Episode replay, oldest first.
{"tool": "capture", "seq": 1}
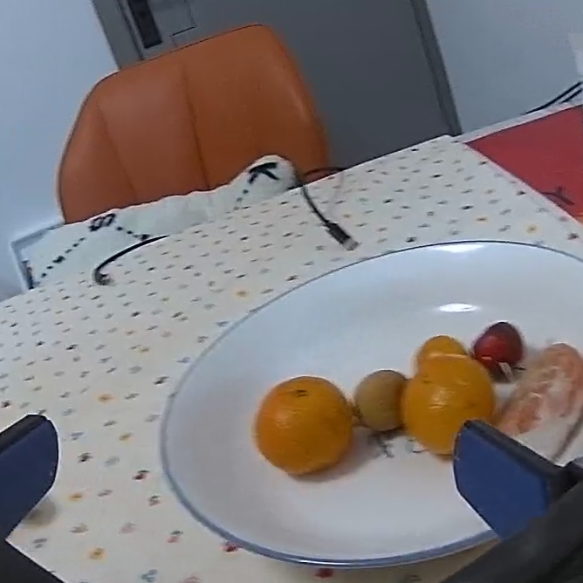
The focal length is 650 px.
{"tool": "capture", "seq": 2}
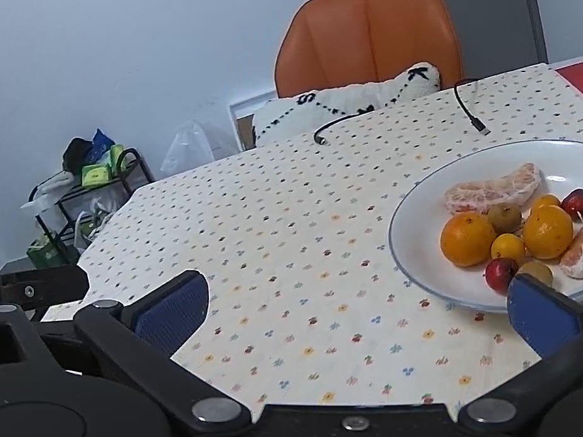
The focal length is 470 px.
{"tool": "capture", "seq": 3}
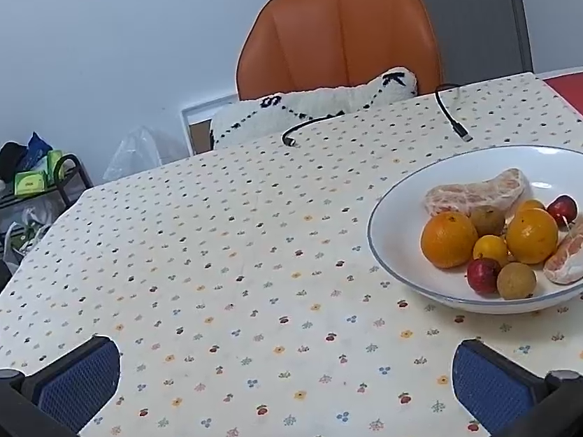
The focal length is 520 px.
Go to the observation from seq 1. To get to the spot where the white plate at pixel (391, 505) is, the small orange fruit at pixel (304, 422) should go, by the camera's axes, 1.3 in to the right, 1.2 in down and 0.7 in back.
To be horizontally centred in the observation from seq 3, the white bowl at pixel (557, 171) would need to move left.
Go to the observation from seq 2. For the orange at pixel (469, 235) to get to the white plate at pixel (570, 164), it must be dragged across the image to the right.
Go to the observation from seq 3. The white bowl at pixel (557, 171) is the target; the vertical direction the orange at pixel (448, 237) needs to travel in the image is up.
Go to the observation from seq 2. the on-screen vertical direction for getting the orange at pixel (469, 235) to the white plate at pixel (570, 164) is up
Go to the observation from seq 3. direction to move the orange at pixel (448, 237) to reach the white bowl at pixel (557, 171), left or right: right
